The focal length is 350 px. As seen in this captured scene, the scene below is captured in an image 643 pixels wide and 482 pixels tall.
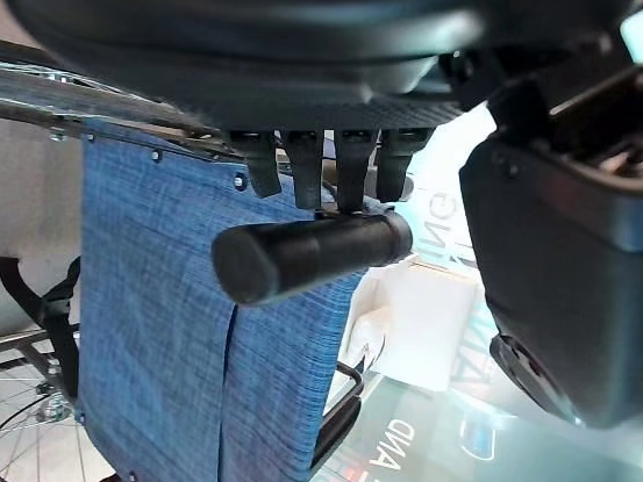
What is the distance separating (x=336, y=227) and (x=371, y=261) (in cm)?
1.9

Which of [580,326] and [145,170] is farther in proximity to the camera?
[145,170]

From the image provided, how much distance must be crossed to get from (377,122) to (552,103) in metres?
0.037

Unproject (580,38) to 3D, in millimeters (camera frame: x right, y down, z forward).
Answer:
(38, -30, 49)

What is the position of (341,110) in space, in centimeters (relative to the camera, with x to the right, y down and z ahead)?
(0.4, -2.9, 7.8)

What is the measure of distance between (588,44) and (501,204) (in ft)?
0.089

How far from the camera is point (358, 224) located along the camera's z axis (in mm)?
129

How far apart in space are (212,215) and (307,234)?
12.12 inches

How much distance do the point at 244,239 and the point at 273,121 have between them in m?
0.035

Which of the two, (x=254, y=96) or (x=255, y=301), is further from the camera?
(x=255, y=301)

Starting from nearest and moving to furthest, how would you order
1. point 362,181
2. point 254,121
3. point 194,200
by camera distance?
point 254,121, point 362,181, point 194,200

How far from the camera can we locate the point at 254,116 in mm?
81

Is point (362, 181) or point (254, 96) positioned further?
point (362, 181)

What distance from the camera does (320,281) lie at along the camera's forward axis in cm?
11.7

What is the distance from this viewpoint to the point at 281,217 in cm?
34.1

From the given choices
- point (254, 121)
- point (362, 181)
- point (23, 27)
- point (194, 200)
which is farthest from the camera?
point (194, 200)

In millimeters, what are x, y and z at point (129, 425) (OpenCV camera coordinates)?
(-292, 283, 546)

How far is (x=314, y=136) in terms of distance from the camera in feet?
0.382

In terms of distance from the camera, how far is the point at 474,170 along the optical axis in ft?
0.222

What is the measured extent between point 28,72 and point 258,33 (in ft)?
0.930

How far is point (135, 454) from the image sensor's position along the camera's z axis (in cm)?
54.9

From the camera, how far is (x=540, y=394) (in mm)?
83

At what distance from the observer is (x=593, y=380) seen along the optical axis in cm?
6.2
